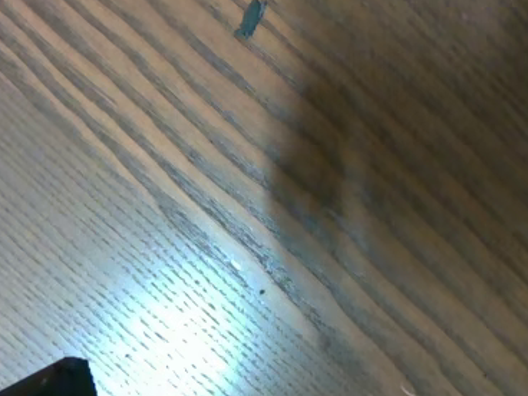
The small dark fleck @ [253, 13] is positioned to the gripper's left.
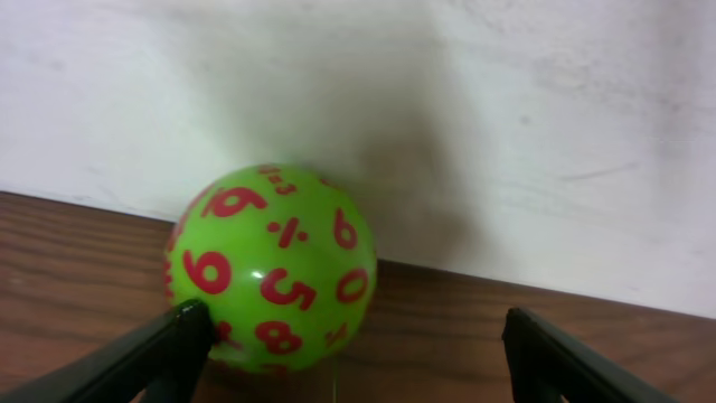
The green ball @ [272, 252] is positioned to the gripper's left.
